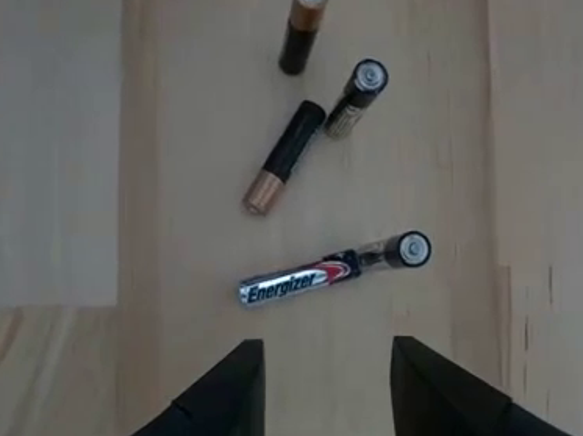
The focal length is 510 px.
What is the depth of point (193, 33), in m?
0.184
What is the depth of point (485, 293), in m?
0.188
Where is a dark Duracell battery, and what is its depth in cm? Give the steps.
Pixel: (308, 117)
Edges: (252, 211), (316, 104)
Apparent size = √((316 - 252)² + (211 - 104)²) = 125 px
Physical size ≈ 4.4 cm
Depth = focal length · physical size / apparent size = 510 · 4.4 / 125 = 18.0 cm
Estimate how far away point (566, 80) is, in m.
0.197
